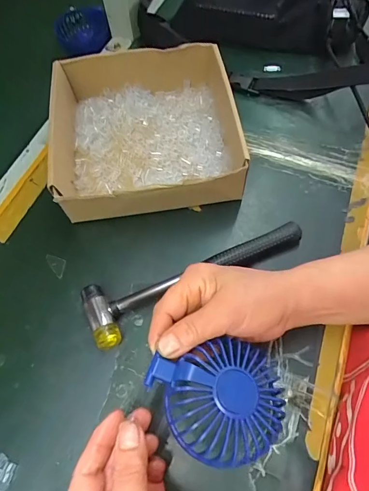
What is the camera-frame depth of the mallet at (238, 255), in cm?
36.1
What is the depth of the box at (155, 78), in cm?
42.6
